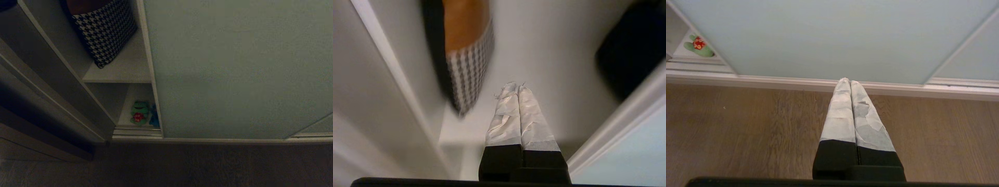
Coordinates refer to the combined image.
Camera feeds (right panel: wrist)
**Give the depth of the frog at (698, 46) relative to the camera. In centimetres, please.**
72.8 centimetres.

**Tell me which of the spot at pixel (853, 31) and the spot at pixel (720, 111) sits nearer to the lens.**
The spot at pixel (853, 31).

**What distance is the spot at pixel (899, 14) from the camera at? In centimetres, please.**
44.2 centimetres.

